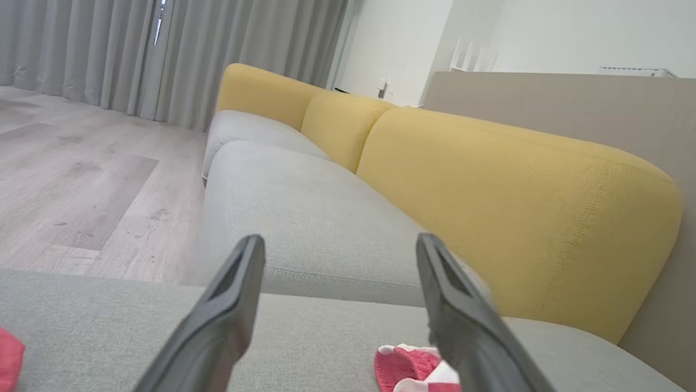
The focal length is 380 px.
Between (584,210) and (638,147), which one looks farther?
(638,147)

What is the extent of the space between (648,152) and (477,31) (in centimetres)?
123.5

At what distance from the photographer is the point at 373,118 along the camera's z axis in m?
1.749

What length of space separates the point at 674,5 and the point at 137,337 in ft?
5.421

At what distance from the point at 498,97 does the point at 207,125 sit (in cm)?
265.6

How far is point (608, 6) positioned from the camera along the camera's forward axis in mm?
1421

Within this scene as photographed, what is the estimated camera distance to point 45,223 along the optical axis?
3.693ft

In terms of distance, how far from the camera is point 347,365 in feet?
1.079

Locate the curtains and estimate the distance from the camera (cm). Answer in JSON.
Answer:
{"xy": [71, 1], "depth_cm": 286.5}

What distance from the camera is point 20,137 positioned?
70.81 inches

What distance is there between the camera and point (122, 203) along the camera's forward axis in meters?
1.430

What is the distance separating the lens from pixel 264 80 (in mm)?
2683

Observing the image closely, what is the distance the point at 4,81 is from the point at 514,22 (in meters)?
3.542

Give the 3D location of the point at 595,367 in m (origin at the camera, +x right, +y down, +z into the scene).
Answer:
(0.324, 0.224, 0.492)

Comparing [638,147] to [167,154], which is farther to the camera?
[167,154]

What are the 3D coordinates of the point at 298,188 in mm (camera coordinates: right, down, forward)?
(-121, -16, 944)

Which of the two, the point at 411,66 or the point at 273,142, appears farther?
the point at 411,66

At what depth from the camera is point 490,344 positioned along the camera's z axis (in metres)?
0.069
